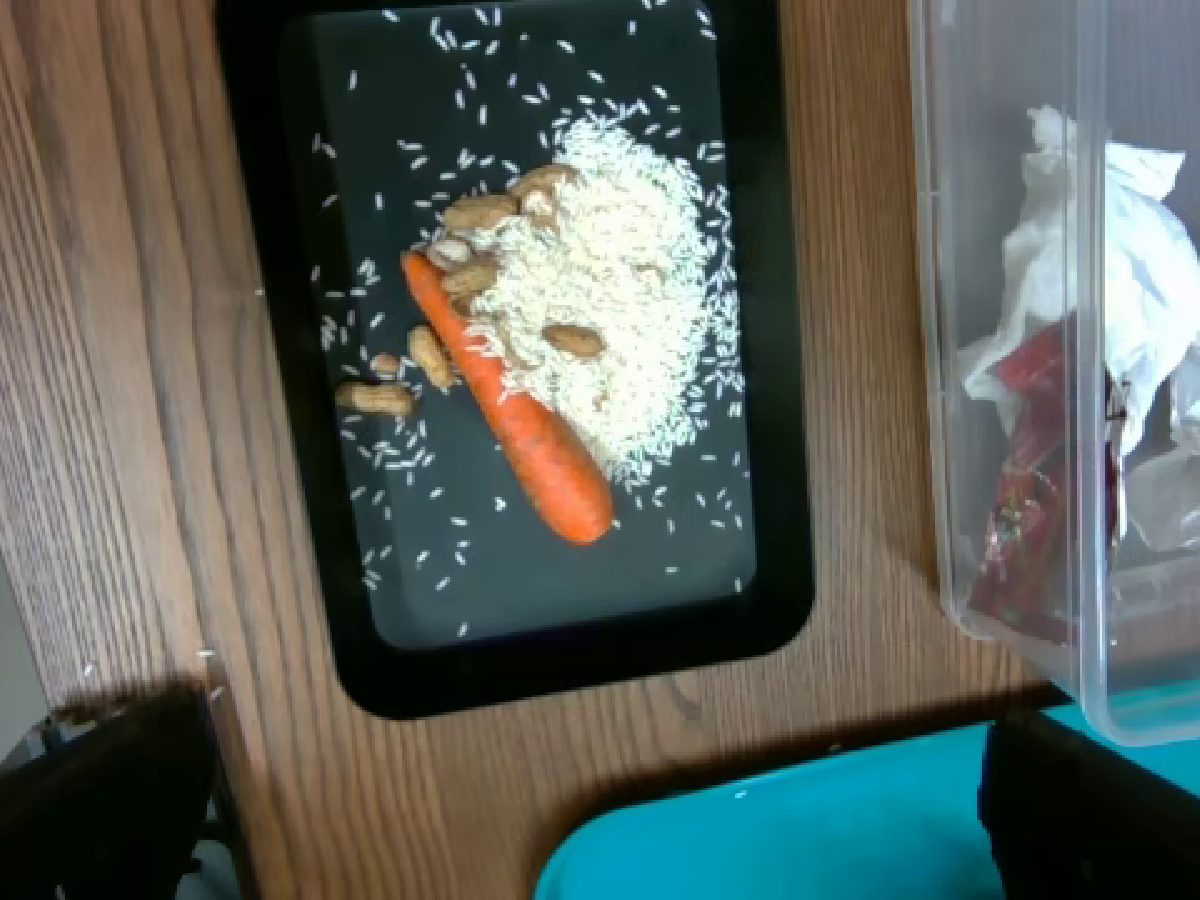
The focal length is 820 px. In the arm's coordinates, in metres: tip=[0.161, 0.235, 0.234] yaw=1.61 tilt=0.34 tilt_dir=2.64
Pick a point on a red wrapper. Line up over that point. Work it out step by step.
Red wrapper: at (1026, 488)
Going straight down, the gripper lands at: (490, 440)
Offset right in the picture ≈ 0.209 m
Offset up in the picture ≈ -0.016 m
Picture right, in the arm's axes = (cos(yaw), sin(yaw)) = (cos(1.61), sin(1.61)) = (-0.039, 0.999)
Picture up, in the arm's axes = (-sin(yaw), cos(yaw)) = (-0.999, -0.039)
Move = offset right × picture right + offset up × picture up = 0.209 × (-0.039, 0.999) + (-0.016) × (-0.999, -0.039) = (0.008, 0.209) m
Goal = tip + move = (0.161, 0.235) + (0.008, 0.209) = (0.169, 0.444) m
Length of the move = √(0.008² + 0.209²) = 0.209 m
Lined up before moving (within 0.02 m)? 0.209 ≥ 0.02, so no
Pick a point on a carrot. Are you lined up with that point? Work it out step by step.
Carrot: at (511, 411)
Going straight down, the gripper lands at: (490, 440)
Offset right in the picture ≈ 0.008 m
Offset up in the picture ≈ 0.014 m
Picture right, in the arm's axes = (cos(yaw), sin(yaw)) = (cos(1.61), sin(1.61)) = (-0.039, 0.999)
Picture up, in the arm's axes = (-sin(yaw), cos(yaw)) = (-0.999, -0.039)
Move = offset right × picture right + offset up × picture up = 0.008 × (-0.039, 0.999) + 0.014 × (-0.999, -0.039) = (-0.014, 0.007) m
Goal = tip + move = (0.161, 0.235) + (-0.014, 0.007) = (0.147, 0.242) m
Length of the move = √((-0.014)² + 0.007²) = 0.016 m
Lined up (within 0.02 m)? 0.016 < 0.02, so yes
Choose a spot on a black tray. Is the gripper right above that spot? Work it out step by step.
Black tray: at (781, 376)
Going straight down, the gripper lands at: (490, 440)
Offset right in the picture ≈ 0.122 m
Offset up in the picture ≈ 0.025 m
Picture right, in the arm's axes = (cos(yaw), sin(yaw)) = (cos(1.61), sin(1.61)) = (-0.039, 0.999)
Picture up, in the arm's axes = (-sin(yaw), cos(yaw)) = (-0.999, -0.039)
Move = offset right × picture right + offset up × picture up = 0.122 × (-0.039, 0.999) + 0.025 × (-0.999, -0.039) = (-0.030, 0.121) m
Goal = tip + move = (0.161, 0.235) + (-0.030, 0.121) = (0.131, 0.356) m
Length of the move = √((-0.030)² + 0.121²) = 0.125 m
Lined up (within 0.02 m)? 0.125 ≥ 0.02, so no
